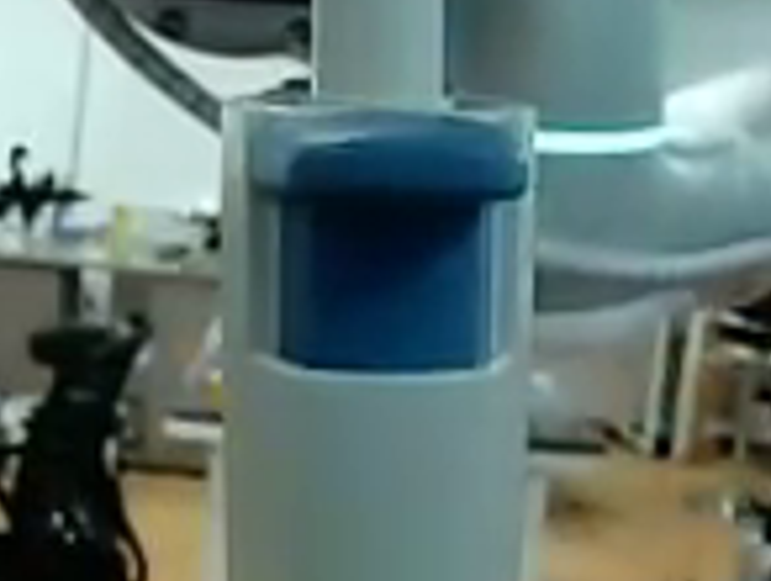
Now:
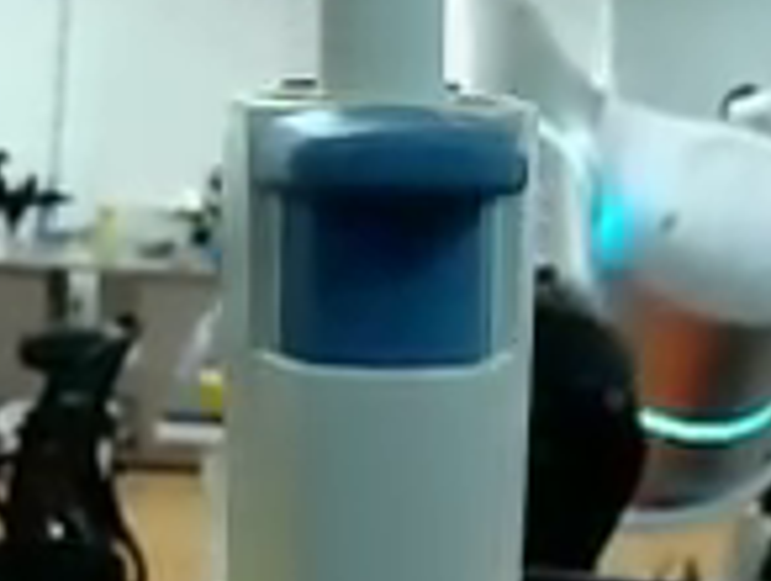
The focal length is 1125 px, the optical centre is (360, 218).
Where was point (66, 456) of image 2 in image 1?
[72, 452]
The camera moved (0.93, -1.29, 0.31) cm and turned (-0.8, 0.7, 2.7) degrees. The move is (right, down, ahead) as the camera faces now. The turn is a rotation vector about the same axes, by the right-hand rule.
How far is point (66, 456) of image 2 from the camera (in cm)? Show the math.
Match in image 1: (72, 452)
Lens distortion: too large to triangulate
Depth ≈ 204.4 cm
